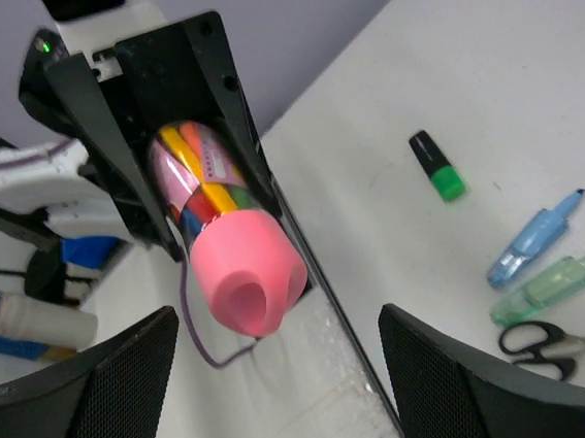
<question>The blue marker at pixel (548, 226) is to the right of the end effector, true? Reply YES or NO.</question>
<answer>YES</answer>
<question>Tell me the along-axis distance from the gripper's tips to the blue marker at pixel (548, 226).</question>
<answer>16.7 centimeters</answer>
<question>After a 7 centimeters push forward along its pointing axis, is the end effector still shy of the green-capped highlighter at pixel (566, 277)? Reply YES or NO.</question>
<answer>YES</answer>
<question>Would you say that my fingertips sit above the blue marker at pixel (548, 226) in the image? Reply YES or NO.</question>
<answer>NO</answer>
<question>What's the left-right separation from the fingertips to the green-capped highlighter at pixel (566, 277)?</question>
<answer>right: 24.1 centimeters</answer>
